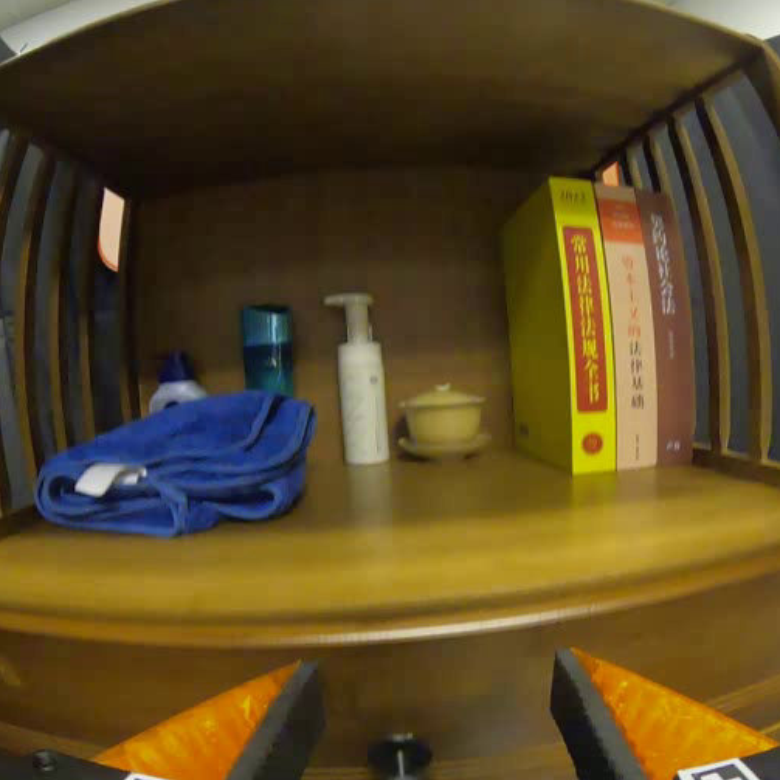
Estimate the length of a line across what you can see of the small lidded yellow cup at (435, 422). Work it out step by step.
Physical size ≈ 7.9 cm
Opposite edges: (399, 422), (481, 422)
Apparent size = 481 − 399 = 82 px
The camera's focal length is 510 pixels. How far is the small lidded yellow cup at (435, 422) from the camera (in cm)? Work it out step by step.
Depth = focal length × physical size / apparent size = 510 × 7.9 / 82 = 49.1 cm
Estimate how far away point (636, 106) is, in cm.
32.4
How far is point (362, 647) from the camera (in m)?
0.17
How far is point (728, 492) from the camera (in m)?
0.31
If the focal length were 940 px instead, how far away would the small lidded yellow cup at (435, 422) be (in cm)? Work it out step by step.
Depth = focal length × physical size / apparent size = 940 × 7.9 / 82 = 90.6 cm
